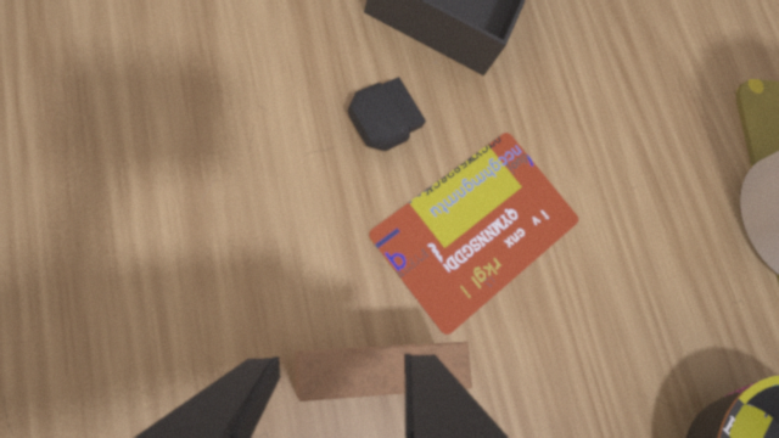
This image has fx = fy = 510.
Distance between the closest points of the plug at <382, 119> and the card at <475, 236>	2.2 cm
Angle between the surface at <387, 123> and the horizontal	1°
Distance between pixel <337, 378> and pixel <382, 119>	10.8 cm
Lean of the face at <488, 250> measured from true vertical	90°
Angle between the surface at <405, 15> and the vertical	0°
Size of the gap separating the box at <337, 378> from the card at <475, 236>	0.6 cm
